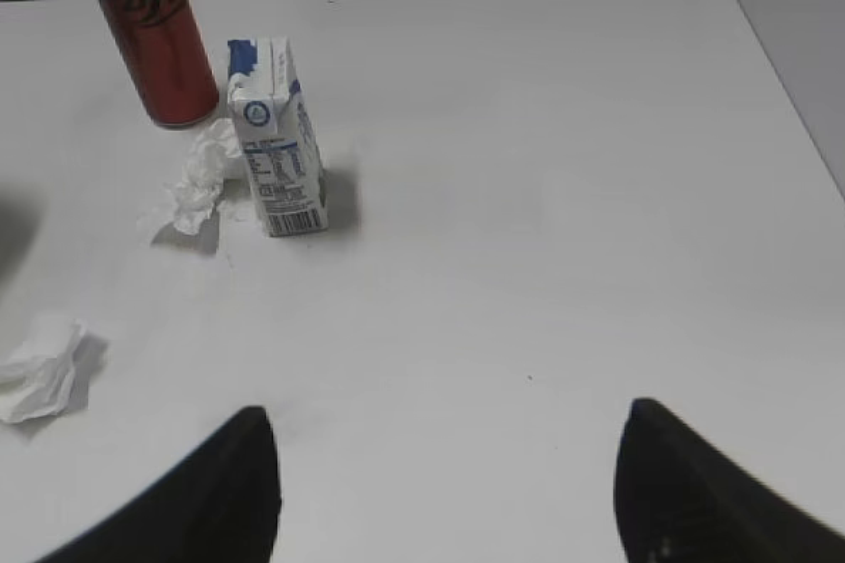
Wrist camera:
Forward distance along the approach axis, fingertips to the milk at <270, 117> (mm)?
295mm
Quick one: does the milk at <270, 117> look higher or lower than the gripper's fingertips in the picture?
higher
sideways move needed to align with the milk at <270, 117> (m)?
0.093m left
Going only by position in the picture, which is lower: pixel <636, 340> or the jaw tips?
the jaw tips
